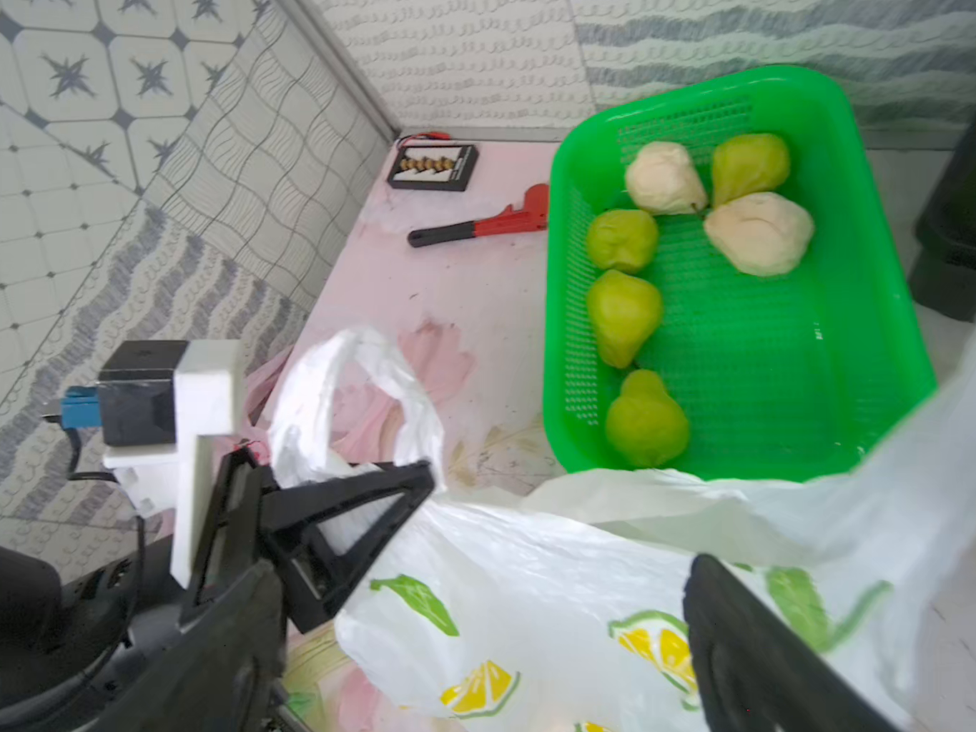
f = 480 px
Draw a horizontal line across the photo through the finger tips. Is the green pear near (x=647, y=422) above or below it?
above

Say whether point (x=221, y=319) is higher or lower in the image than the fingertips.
higher

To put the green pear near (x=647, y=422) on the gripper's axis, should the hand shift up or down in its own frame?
down

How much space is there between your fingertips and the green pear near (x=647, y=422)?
around 13.4 inches

